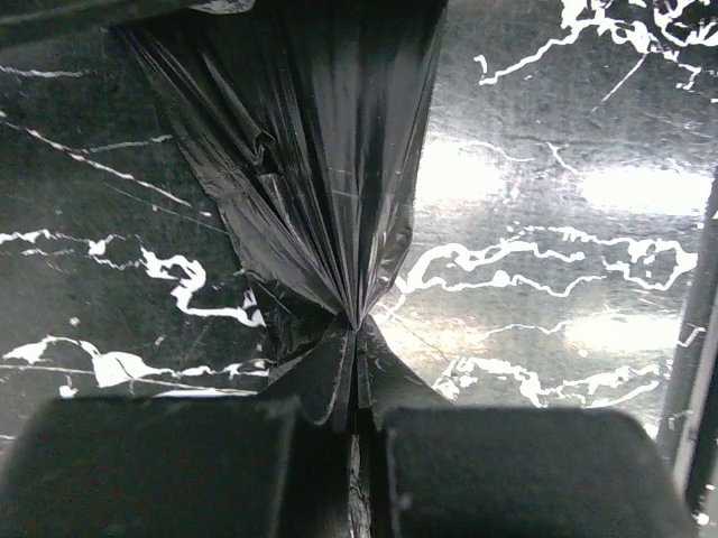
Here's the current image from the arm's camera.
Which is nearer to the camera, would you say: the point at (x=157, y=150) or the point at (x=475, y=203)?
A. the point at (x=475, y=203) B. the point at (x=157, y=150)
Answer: B
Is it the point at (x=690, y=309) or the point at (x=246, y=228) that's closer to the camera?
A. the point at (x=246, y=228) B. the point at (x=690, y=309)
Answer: A
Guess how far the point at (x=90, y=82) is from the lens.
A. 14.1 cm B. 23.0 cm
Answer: A
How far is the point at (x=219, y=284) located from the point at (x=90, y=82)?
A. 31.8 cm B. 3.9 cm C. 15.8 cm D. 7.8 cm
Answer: D
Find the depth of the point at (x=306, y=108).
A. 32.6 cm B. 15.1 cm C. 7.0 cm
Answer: B
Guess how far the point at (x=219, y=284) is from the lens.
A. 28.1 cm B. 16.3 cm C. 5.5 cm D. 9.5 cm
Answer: B
